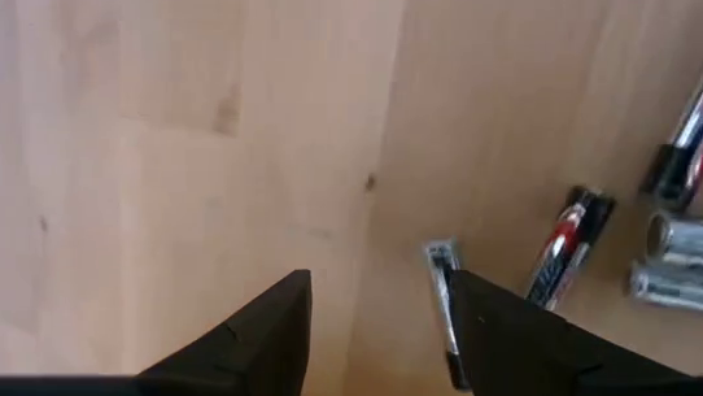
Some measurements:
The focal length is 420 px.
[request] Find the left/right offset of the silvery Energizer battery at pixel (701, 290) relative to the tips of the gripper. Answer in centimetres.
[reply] 6.9 centimetres right.
